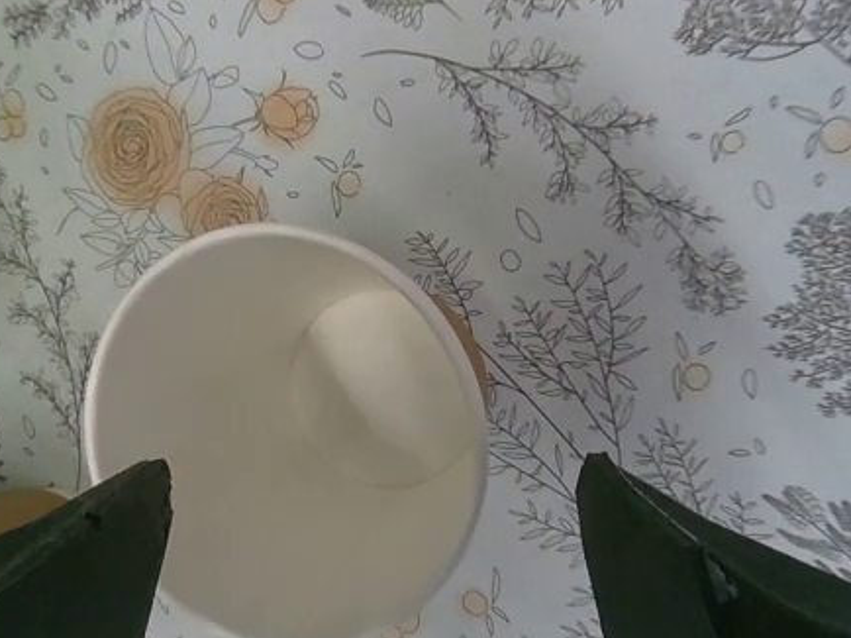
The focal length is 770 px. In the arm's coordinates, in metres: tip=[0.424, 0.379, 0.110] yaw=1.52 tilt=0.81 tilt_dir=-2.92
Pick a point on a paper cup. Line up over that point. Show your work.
Paper cup: pixel (304, 389)
Spot straight below the gripper: (458, 412)
Offset right in the picture: about -0.050 m
Offset up in the picture: about 0.005 m
Picture right, in the arm's axes = (cos(yaw), sin(yaw)) = (cos(1.52), sin(1.52)) = (0.051, 0.999)
Picture up, in the arm's axes = (-sin(yaw), cos(yaw)) = (-0.999, 0.051)
Move = offset right * picture right + offset up * picture up = -0.050 * (0.051, 0.999) + 0.005 * (-0.999, 0.051) = (-0.008, -0.050) m
Target = tip + move = (0.424, 0.379) + (-0.008, -0.050) = (0.416, 0.329) m
Distance to move = sqrt((-0.008)^2 + (-0.050)^2) = 0.051 m
Already lined up (within 0.02 m)? 0.051 >= 0.02, so no
